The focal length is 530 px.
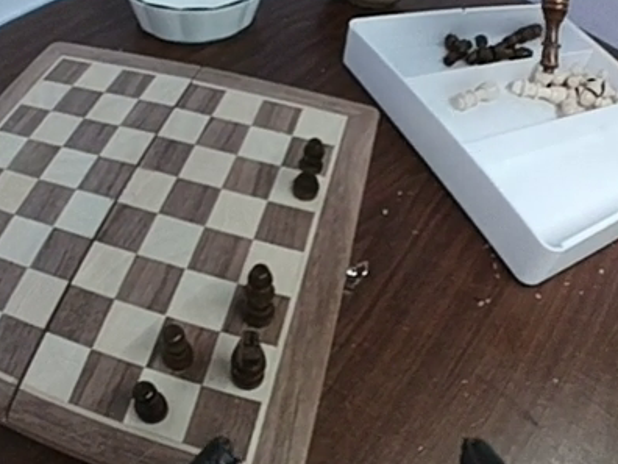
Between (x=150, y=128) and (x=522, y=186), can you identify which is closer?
(x=150, y=128)

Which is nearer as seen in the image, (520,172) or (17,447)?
(17,447)

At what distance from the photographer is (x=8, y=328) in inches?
9.68

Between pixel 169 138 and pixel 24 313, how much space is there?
151mm

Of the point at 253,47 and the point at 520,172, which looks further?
the point at 253,47

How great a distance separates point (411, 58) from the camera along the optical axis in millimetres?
469

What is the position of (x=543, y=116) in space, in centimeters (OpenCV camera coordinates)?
(21.6, -10.4, 44.1)

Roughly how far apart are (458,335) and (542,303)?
0.07 meters

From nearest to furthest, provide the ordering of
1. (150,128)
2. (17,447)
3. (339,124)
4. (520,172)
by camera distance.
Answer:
(17,447)
(150,128)
(339,124)
(520,172)

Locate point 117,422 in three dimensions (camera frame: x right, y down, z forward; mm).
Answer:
(-90, 90, 227)

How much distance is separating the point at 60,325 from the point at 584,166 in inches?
16.23

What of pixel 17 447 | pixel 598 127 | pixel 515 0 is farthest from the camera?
pixel 515 0

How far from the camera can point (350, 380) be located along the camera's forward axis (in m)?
0.28

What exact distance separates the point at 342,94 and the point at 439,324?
21.7 cm

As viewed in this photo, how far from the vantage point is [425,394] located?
0.28 metres

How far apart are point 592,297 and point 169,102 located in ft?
1.09

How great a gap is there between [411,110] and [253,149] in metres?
0.13

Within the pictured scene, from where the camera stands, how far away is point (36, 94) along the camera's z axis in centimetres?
35.6

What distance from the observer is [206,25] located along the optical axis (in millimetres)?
434

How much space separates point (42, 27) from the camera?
0.46m

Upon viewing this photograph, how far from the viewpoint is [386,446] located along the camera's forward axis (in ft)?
0.85

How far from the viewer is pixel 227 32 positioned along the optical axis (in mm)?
453

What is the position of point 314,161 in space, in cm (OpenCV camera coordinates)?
(0.3, -4.0, 30.1)
